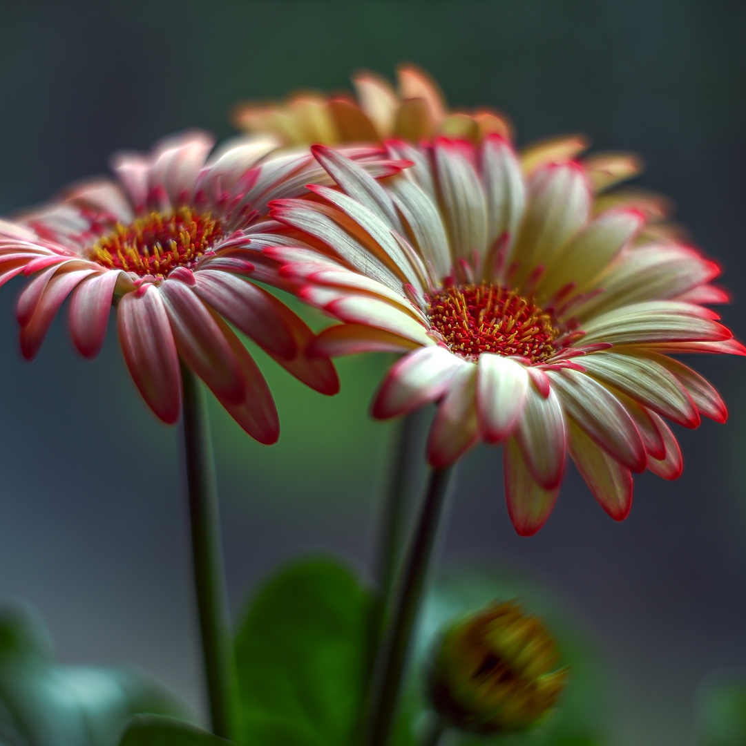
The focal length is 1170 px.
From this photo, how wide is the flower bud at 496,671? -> 20 mm
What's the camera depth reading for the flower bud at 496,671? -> 182 mm
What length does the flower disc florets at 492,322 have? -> 22 mm
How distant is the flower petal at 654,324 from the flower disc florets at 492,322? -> 29 mm
